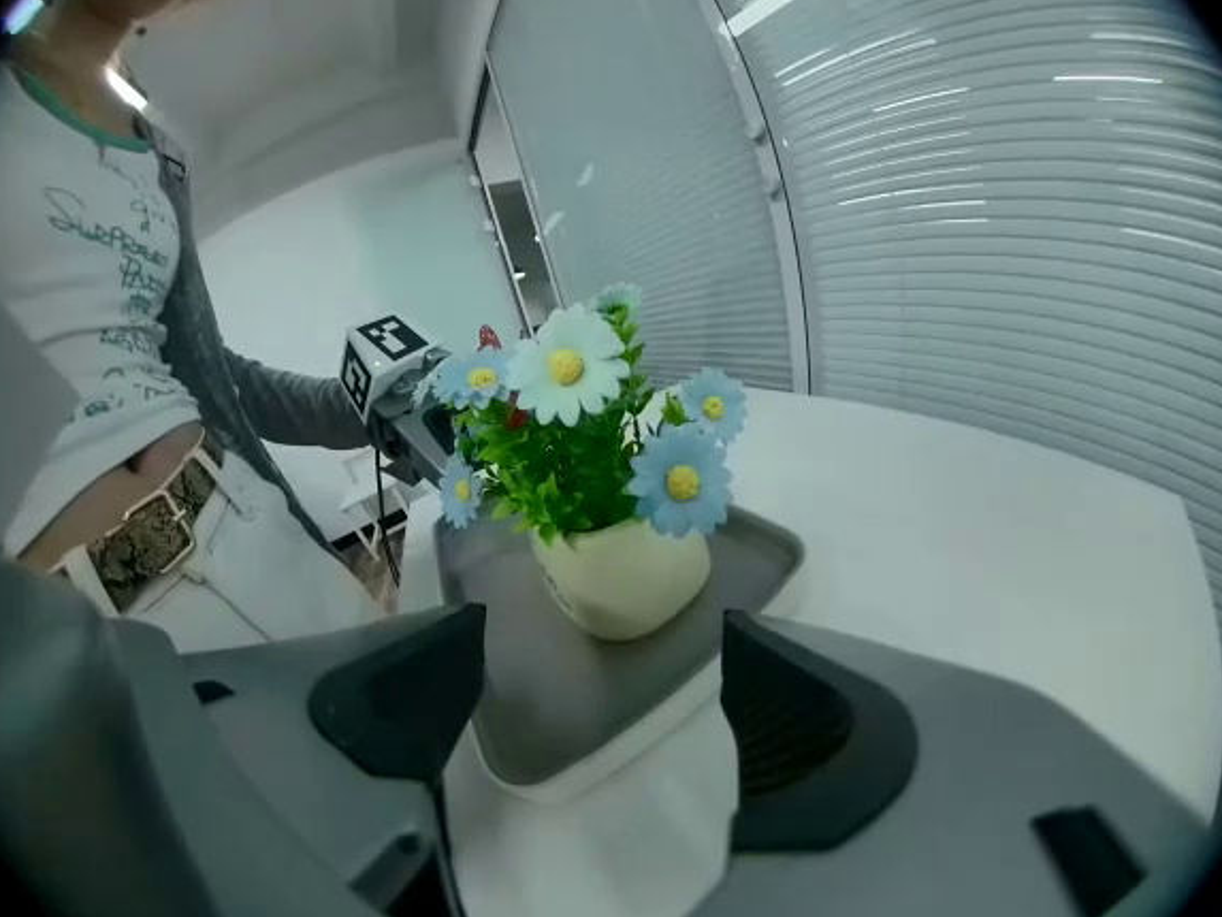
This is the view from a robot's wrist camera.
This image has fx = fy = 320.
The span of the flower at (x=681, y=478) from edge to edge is 3.4 cm.
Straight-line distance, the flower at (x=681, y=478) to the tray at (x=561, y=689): 14.7 cm.
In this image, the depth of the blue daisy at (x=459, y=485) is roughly 14.6 cm.
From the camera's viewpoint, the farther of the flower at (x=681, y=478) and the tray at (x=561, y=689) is the tray.
